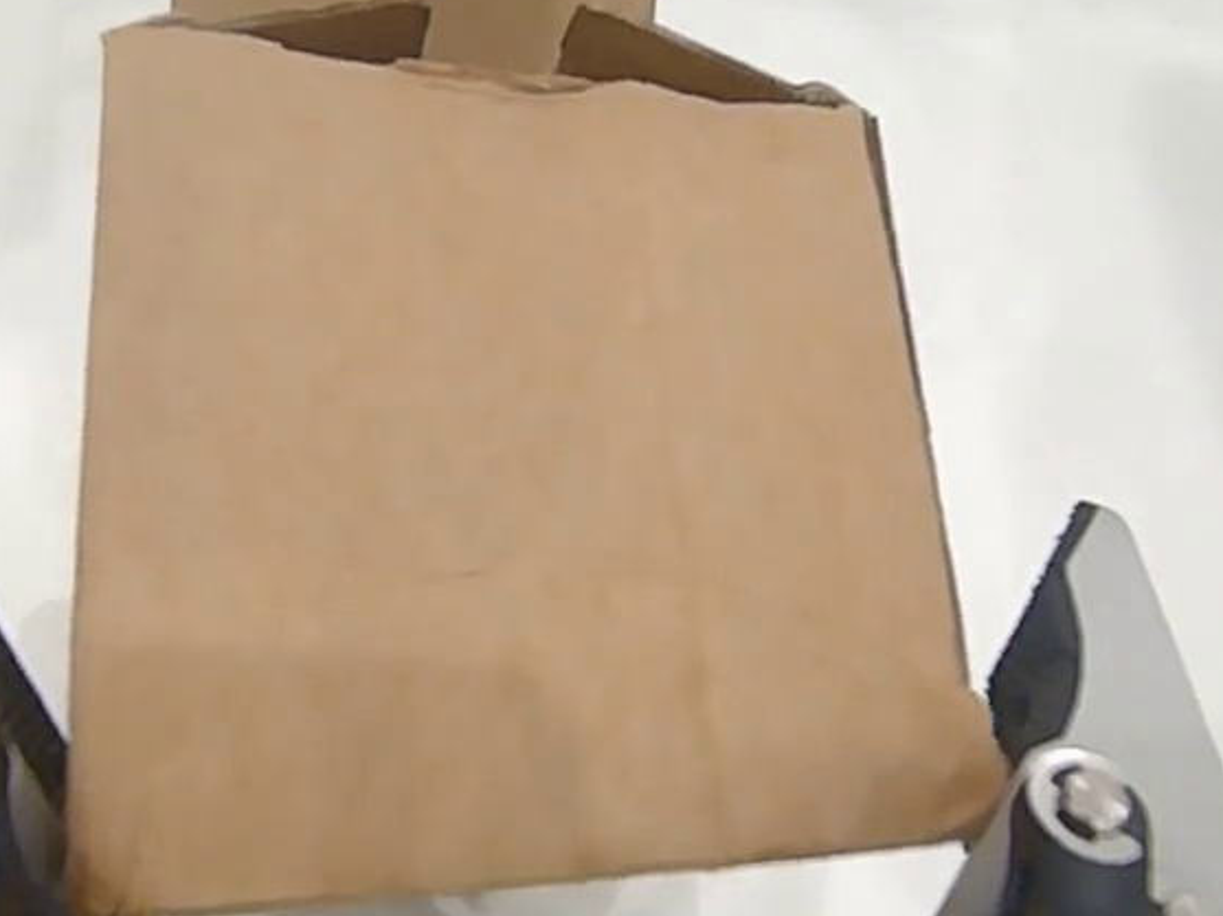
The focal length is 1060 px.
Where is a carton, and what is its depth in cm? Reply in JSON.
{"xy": [512, 493], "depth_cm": 9.4}
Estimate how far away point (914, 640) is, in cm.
9.9
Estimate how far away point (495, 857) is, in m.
0.08
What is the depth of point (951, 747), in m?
0.09
